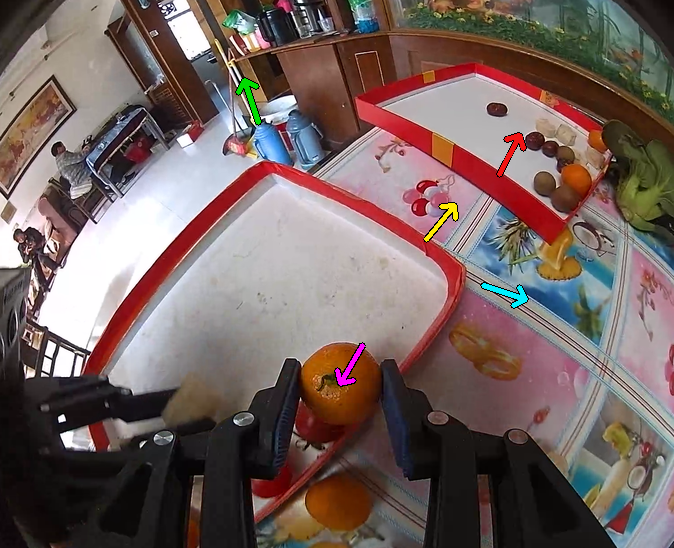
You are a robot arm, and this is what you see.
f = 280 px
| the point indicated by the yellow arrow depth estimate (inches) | 8 |
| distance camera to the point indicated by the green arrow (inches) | 58 |
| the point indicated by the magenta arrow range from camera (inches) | 4 |
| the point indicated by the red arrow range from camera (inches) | 9 |
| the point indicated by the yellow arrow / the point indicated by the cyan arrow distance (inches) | 4 |
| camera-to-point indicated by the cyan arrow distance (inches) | 6 |
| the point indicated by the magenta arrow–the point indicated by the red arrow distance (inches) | 13 |
